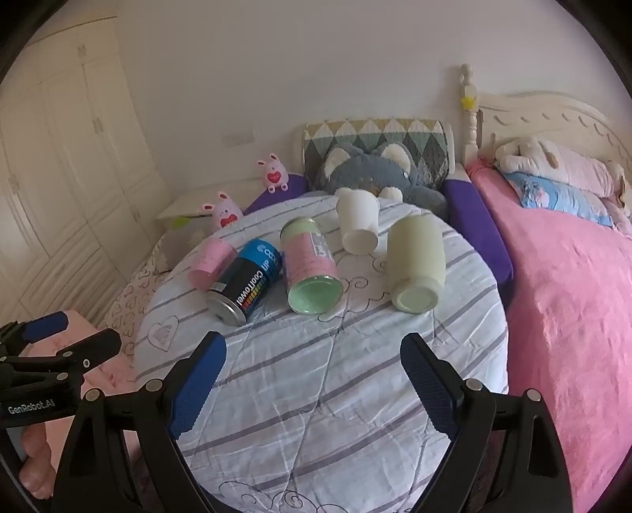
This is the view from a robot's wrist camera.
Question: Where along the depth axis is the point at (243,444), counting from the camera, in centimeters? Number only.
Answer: 18.6

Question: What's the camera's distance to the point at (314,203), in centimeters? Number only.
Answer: 52.6

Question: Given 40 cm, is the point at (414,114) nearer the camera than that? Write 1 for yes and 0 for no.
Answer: 0

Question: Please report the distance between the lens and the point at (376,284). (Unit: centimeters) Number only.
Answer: 31.5

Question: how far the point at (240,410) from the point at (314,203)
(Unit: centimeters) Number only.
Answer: 43.5

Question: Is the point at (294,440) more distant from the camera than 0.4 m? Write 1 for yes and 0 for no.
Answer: 0

